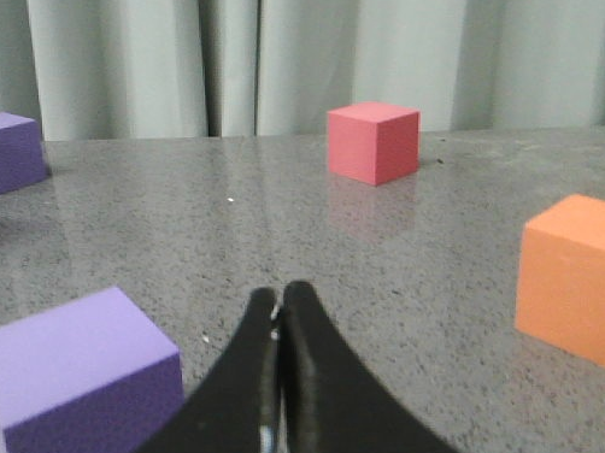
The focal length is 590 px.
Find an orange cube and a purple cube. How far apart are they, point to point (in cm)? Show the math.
Orange cube: at (592, 271), depth: about 28.1 cm
Purple cube: at (78, 380), depth: about 20.2 cm
Offset across the image: about 21.6 cm
Depth offset = 28.1 - 20.2 = 7.9 cm
Distance = sqrt(offset across the image^2 + depth offset^2) = sqrt(21.6^2 + 7.9^2) = 23.0 cm
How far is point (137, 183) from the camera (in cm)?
55.8
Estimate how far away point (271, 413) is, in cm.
7.5
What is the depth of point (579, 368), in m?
0.290
